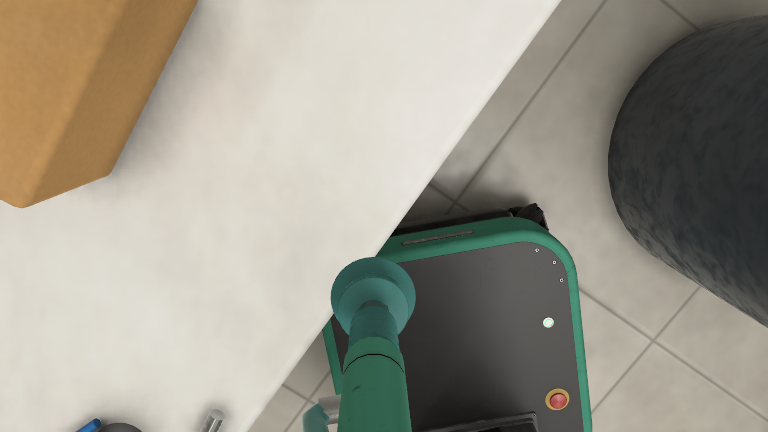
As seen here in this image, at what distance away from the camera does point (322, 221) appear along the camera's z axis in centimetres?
53.6

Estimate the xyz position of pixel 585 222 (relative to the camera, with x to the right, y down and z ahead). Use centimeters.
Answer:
(46.2, 1.5, 135.7)

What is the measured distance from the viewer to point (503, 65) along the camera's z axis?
510 millimetres

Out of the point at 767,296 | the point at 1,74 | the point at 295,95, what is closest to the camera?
the point at 1,74

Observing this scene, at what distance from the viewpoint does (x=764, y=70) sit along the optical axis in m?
0.893

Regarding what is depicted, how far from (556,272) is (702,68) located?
44.9 cm

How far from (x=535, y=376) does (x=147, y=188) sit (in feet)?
2.870

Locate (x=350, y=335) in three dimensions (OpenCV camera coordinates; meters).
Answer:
(-0.011, 0.038, 0.189)

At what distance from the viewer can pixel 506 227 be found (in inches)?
43.88

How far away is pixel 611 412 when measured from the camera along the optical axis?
147.3cm

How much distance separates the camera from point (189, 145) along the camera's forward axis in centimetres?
51.7

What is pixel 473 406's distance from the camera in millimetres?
1165

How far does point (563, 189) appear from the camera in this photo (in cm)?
133.7

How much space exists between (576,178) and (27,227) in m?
1.104

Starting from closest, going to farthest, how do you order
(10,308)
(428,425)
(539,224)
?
(10,308), (428,425), (539,224)

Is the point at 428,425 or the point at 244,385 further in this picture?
the point at 428,425

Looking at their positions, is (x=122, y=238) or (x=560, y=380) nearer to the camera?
(x=122, y=238)

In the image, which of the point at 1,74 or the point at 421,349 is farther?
the point at 421,349

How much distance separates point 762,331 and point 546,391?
66.0 cm

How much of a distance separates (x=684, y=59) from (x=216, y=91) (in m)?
0.993

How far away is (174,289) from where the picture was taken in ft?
1.794

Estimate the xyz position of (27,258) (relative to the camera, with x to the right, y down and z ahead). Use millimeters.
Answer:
(-323, 38, 536)

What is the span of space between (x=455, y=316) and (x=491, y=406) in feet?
0.675
